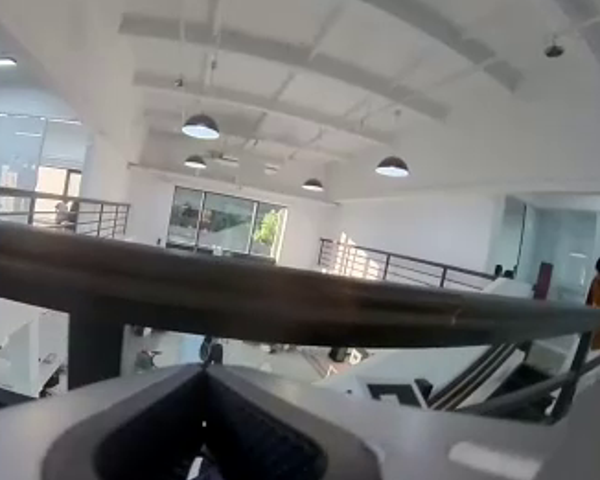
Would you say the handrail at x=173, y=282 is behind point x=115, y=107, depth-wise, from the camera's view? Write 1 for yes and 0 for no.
0
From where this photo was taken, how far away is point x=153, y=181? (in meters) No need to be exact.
6.54
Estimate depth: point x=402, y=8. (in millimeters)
2672
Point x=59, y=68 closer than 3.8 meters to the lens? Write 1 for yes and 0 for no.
1
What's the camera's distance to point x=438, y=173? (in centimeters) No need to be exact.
502
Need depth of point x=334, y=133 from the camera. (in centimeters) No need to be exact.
615
